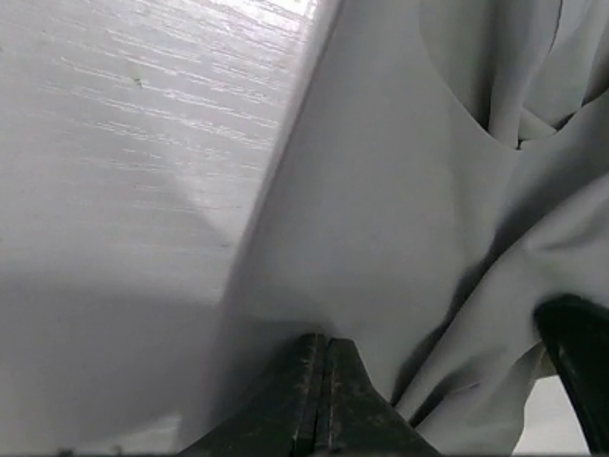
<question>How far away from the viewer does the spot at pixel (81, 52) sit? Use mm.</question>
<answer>98 millimetres</answer>
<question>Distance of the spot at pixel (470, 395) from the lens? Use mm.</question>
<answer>166 millimetres</answer>
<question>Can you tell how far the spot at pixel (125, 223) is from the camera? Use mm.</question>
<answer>112 millimetres</answer>
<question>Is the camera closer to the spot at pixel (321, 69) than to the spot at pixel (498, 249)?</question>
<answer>Yes</answer>
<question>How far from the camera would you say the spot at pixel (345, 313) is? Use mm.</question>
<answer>148 millimetres</answer>
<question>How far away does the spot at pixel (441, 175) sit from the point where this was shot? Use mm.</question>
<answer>145 millimetres</answer>
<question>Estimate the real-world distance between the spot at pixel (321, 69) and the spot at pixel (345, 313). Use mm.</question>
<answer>60 millimetres</answer>
